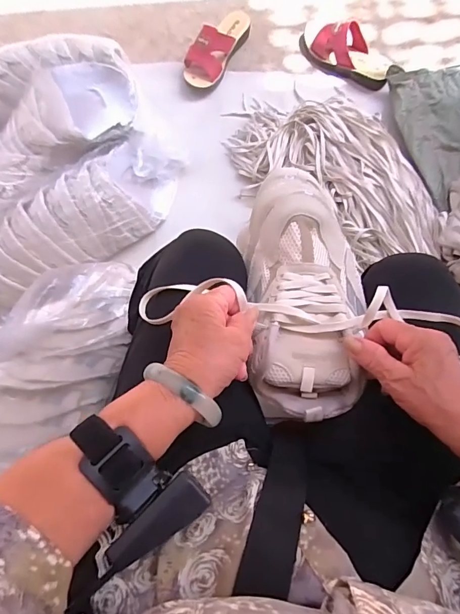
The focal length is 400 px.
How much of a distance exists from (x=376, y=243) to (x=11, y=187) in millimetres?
687

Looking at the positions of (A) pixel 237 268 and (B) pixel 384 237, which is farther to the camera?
(B) pixel 384 237

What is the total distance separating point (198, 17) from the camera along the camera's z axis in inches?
39.91

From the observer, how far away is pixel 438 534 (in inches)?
11.13

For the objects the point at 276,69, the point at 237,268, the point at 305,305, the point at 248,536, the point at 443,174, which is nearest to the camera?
the point at 248,536

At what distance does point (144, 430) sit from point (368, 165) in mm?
708

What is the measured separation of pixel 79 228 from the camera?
0.73 meters

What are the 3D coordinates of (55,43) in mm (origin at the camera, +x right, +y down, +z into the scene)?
(-334, -505, 775)

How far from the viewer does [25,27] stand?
3.289 feet

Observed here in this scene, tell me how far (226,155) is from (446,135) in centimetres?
49.6

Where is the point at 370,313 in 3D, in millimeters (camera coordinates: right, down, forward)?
(125, 6, 362)

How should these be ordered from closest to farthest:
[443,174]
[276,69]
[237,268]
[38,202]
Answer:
[237,268] → [38,202] → [443,174] → [276,69]

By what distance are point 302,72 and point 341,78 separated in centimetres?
9.4

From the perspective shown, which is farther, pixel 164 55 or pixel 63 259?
pixel 164 55

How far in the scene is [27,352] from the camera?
63.8cm

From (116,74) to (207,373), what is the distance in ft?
2.37

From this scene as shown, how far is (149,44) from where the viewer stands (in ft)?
3.20

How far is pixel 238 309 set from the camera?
13.86 inches

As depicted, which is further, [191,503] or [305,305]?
[305,305]

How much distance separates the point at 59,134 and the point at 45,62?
0.575 feet

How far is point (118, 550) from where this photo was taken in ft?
0.84

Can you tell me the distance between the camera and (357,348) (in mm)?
345

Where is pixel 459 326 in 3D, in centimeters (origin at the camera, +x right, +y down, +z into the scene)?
(21.7, 1.8, 38.3)
